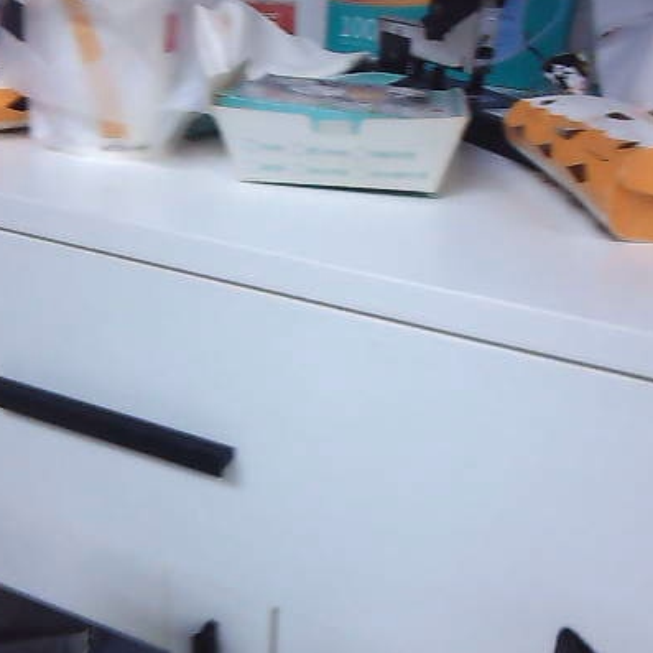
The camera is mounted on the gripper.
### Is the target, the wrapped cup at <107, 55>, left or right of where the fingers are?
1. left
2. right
1

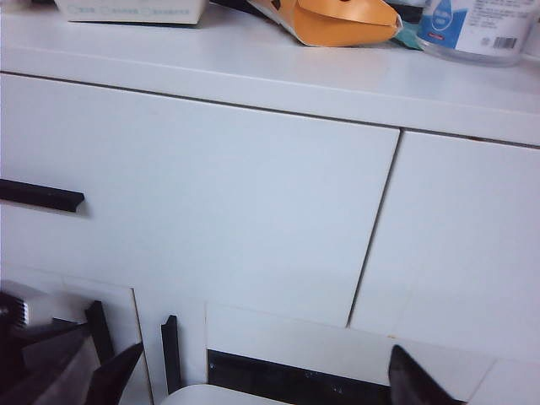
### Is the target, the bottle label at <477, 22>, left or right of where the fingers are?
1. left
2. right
2

